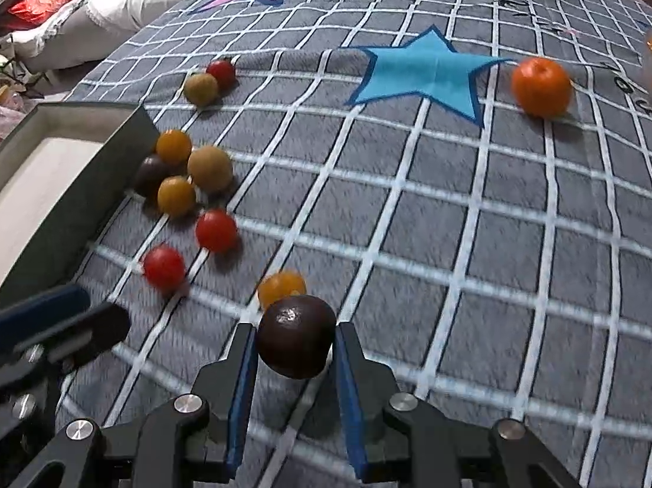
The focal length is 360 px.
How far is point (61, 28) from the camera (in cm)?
144.7
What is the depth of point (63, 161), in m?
0.27
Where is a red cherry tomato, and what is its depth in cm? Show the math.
Location: (215, 231)
Edge pixels: (213, 210), (219, 251)
Size in the image = √((219 − 213)² + (251 − 210)²) = 41 px
Physical size ≈ 2.0 cm
Depth = focal length × physical size / size in the image = 360 × 2.0 / 41 = 17.6 cm
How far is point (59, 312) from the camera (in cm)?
13.9
